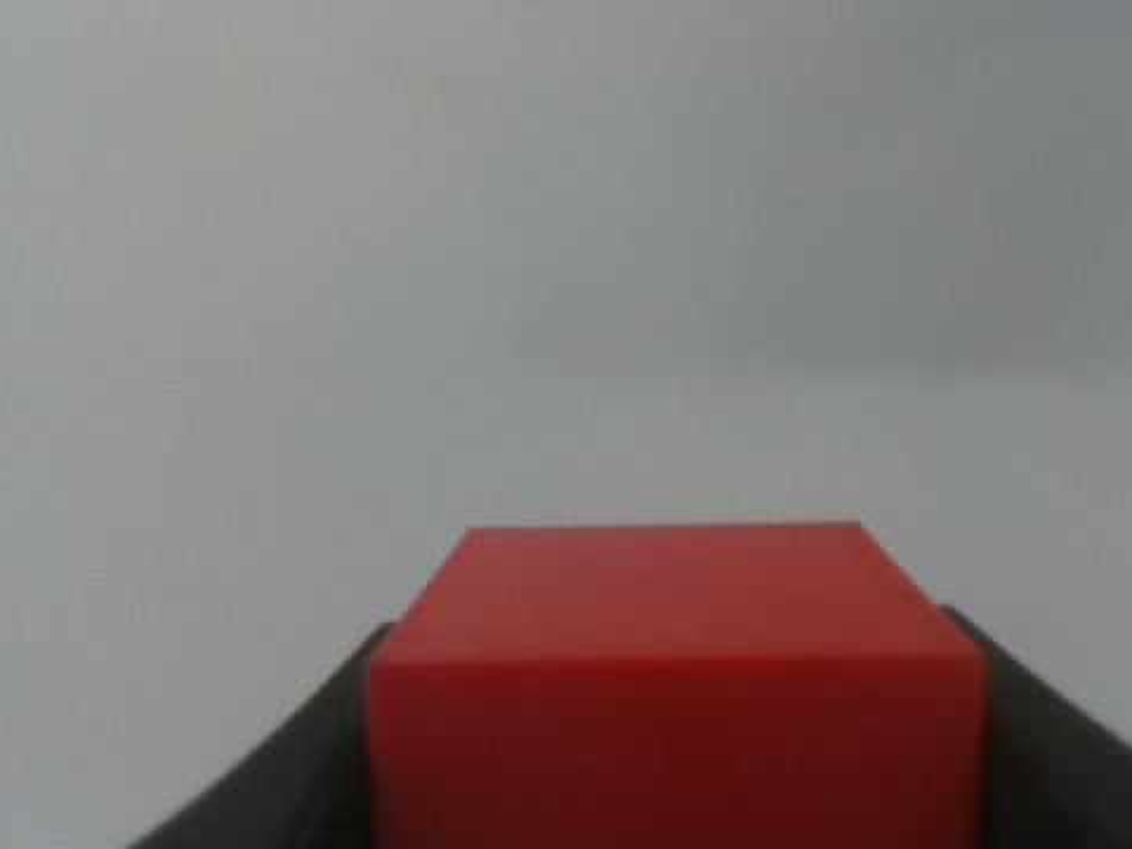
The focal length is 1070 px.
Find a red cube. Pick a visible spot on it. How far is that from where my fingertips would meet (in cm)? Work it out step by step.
Where the fingertips would meet: pixel (669, 703), depth ≈ 11.9 cm
Red cube: pixel (689, 685), depth ≈ 9.2 cm
Forward = object depth − fingertip depth = 9.2 − 11.9 = -2.7 cm
Right of the fingertips ≈ 0.1 cm
Down from the fingertips ≈ -0.9 cm
Straight-line distance = √(forward² + right² + down²) = √((-2.7)² + 0.1² + (-0.9)²) = 2.8 cm
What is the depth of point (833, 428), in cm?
21.0
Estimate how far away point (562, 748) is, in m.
0.091
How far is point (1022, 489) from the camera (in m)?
0.213
